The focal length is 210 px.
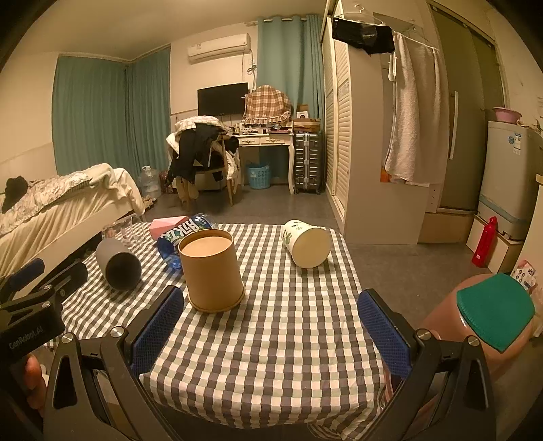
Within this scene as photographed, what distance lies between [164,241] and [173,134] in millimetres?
1794

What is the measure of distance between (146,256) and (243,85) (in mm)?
2684

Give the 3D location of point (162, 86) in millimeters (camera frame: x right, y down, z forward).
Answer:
(-1713, -2238, 2408)

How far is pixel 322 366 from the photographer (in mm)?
180

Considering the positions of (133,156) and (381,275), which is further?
(133,156)

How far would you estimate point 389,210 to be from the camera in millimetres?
1209

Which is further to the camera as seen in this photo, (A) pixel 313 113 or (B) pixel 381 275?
(A) pixel 313 113

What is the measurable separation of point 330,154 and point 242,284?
2108 millimetres

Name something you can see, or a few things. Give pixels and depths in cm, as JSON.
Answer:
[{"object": "brown paper cup", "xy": [212, 270], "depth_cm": 23.5}, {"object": "checkered tablecloth", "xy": [272, 339], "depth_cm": 21.6}]

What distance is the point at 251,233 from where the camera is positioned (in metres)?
0.46

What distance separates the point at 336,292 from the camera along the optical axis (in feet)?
0.93

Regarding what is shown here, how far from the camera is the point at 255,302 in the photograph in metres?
0.28

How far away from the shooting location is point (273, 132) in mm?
2153

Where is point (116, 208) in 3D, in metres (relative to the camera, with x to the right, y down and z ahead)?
(-1.156, -0.147, 1.245)

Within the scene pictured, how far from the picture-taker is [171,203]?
7.506 ft

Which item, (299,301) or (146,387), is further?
(299,301)

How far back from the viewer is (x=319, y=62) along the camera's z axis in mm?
1975

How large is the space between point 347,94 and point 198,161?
132.7 cm
